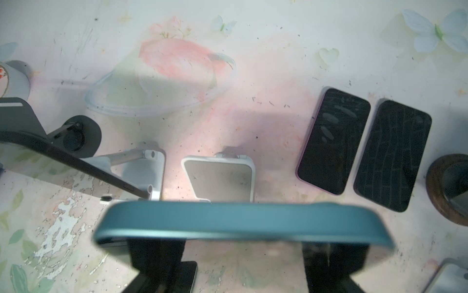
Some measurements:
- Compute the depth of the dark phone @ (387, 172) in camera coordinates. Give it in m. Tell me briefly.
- The depth of the dark phone @ (387, 172) is 0.239 m.
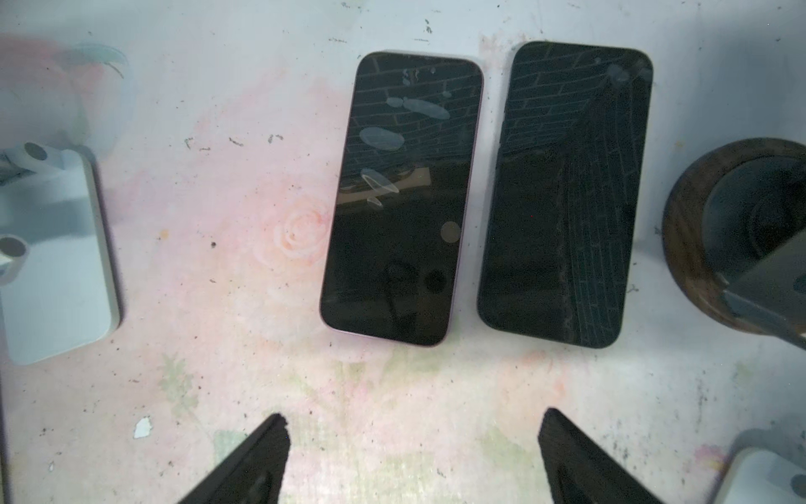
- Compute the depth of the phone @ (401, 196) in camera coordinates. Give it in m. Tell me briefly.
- The depth of the phone @ (401, 196) is 0.153 m.
